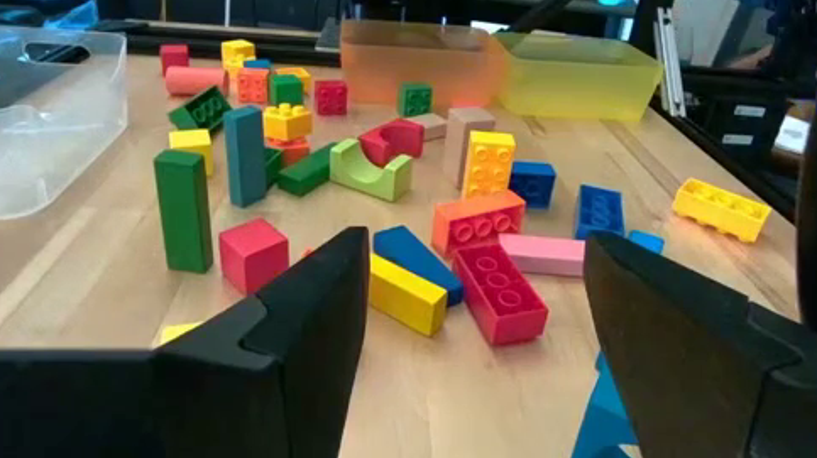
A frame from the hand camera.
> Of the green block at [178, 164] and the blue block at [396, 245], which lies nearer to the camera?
The green block is closer.
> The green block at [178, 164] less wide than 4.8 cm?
Yes.
